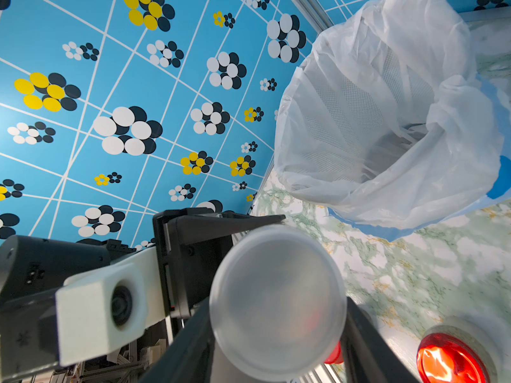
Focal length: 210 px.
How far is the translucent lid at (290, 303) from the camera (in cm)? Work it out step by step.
Actual size ≈ 5.4 cm
Opposite edges: (209, 303), (347, 303)
Size in pixels = 347 − 209 = 138 px
Depth = focal length × actual size ÷ size in pixels = 210 × 5.4 ÷ 138 = 8.2 cm
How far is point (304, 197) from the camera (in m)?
0.259
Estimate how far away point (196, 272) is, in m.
0.172
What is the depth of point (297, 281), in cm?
8.6
